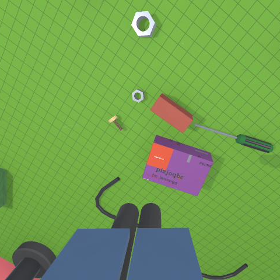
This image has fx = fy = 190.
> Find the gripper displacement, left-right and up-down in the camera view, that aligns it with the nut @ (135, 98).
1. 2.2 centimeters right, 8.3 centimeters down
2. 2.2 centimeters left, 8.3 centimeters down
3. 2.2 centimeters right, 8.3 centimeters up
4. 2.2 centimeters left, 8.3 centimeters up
4. 2.2 centimeters left, 8.3 centimeters up
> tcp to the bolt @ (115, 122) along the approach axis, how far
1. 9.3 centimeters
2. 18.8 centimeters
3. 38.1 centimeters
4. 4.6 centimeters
2. 18.8 centimeters
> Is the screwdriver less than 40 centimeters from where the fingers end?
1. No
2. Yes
2. Yes
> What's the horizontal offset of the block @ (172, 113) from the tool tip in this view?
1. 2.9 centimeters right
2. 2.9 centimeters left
1. 2.9 centimeters right
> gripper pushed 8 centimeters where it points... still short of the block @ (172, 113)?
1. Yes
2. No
1. Yes
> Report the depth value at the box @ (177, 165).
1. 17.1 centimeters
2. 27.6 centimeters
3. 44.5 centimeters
2. 27.6 centimeters
